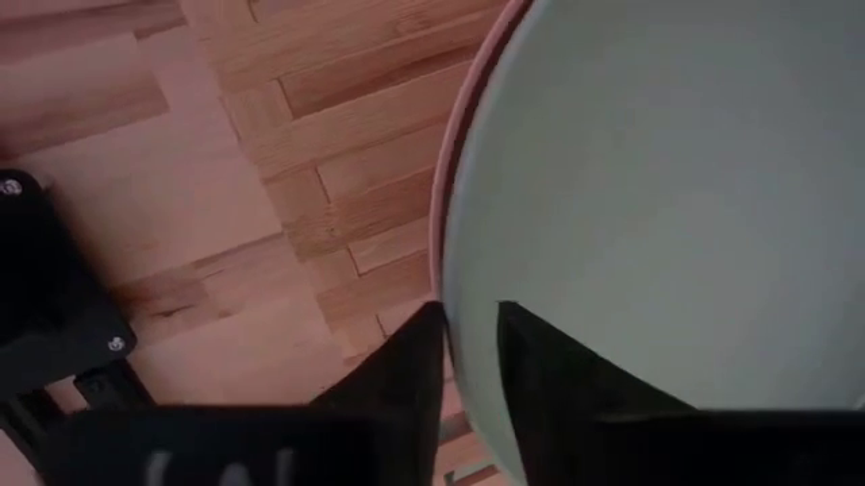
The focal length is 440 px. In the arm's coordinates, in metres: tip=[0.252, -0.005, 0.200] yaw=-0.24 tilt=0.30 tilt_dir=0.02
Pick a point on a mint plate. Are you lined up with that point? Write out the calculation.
Mint plate: pixel (676, 203)
Where the gripper would land: (457, 303)
Gap right in the picture ≈ 0.081 m
Gap up in the picture ≈ 0.022 m
Picture right, in the arm's axes = (cos(yaw), sin(yaw)) = (cos(-0.24), sin(-0.24)) = (0.971, -0.238)
Picture up, in the arm's axes = (-sin(yaw), cos(yaw)) = (0.238, 0.971)
Move = gap right × picture right + gap up × picture up = 0.081 × (0.971, -0.238) + 0.022 × (0.238, 0.971) = (0.084, 0.002) m
Goal = tip + move = (0.252, -0.005) + (0.084, 0.002) = (0.336, -0.003) m
Distance to move = √(0.084² + 0.002²) = 0.084 m
Lined up (within 0.02 m)? 0.084 ≥ 0.02, so no
